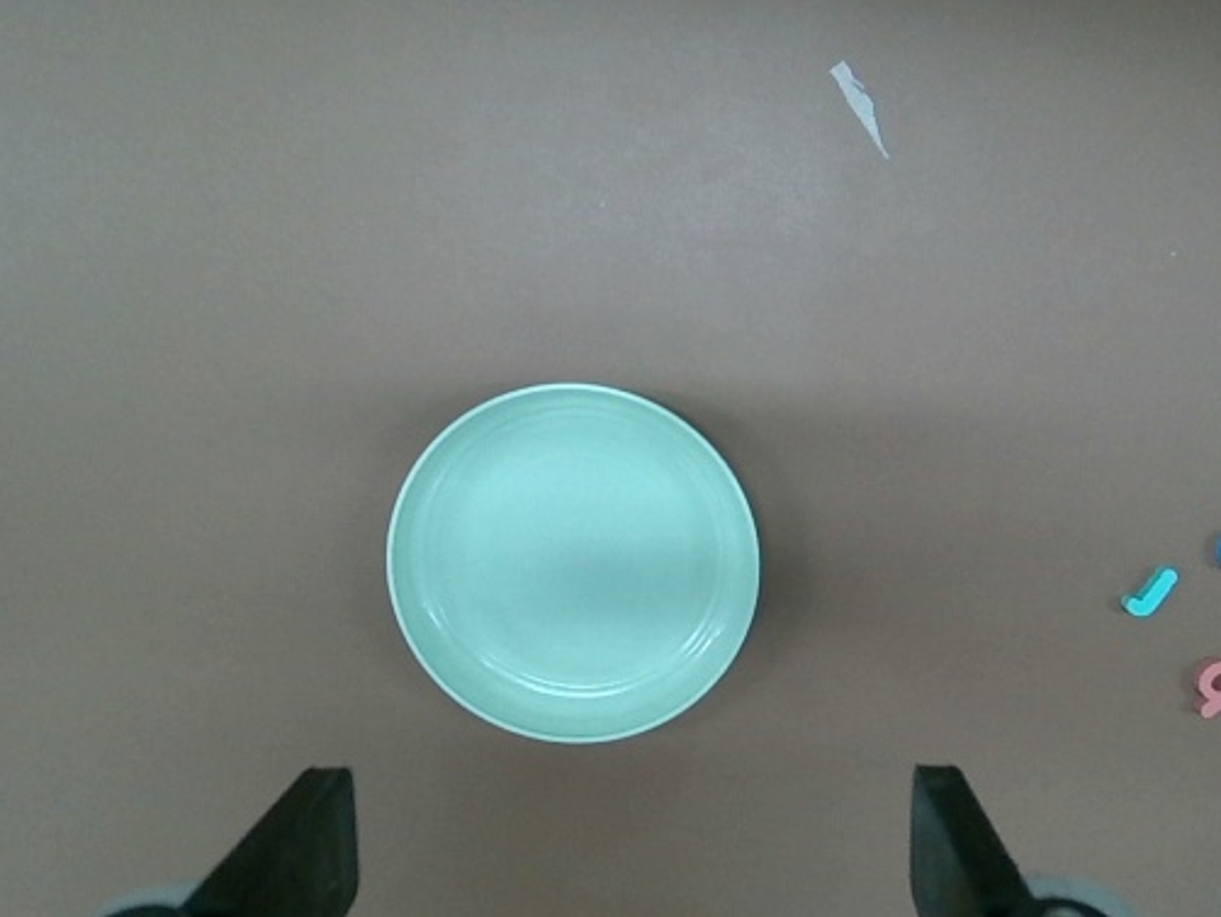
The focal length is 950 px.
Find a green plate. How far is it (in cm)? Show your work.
Position in the image: (572, 543)
Endpoints: (387, 563), (757, 563)
Apparent size = 757 - 387 = 370 px
Real size ≈ 19.6 cm
Depth = focal length · real size / apparent size = 950 · 19.6 / 370 = 50.3 cm
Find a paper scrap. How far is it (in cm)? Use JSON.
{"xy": [842, 74], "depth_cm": 48.3}
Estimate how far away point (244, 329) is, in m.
0.51
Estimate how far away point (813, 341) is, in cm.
50.5
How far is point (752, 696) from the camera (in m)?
0.54
